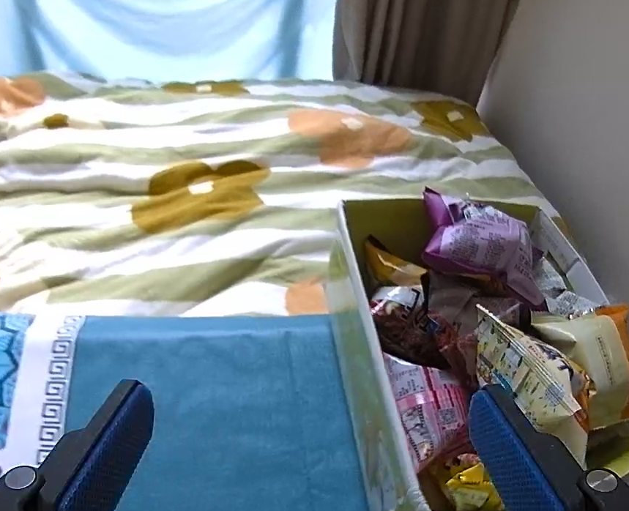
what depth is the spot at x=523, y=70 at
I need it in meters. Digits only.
1.182
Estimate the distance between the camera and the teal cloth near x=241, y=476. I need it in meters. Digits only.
0.344
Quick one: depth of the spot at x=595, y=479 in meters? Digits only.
0.071
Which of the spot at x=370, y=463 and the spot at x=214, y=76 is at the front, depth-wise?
spot at x=370, y=463
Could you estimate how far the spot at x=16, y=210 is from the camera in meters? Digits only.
0.773
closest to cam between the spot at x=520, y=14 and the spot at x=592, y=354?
spot at x=592, y=354
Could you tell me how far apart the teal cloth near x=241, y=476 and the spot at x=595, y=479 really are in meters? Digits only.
0.330
